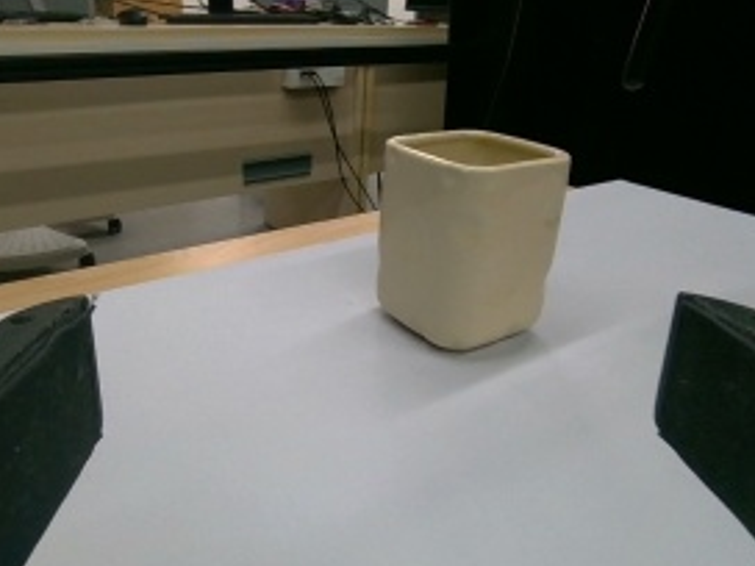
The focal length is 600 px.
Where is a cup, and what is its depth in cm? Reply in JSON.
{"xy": [473, 239], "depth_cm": 30.3}
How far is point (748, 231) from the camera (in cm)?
53.6
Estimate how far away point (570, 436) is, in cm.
27.4
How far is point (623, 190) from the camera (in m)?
0.66
